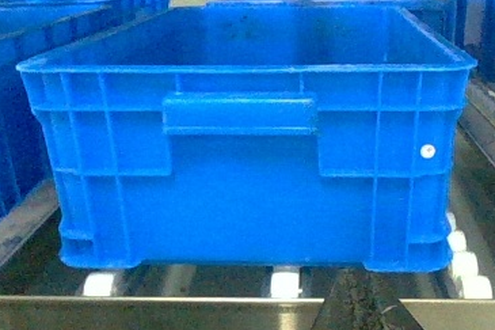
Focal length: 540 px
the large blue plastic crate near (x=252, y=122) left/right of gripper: left
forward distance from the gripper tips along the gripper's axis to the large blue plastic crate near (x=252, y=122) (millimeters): 251
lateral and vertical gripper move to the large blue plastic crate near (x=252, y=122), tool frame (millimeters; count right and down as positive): -46, 84
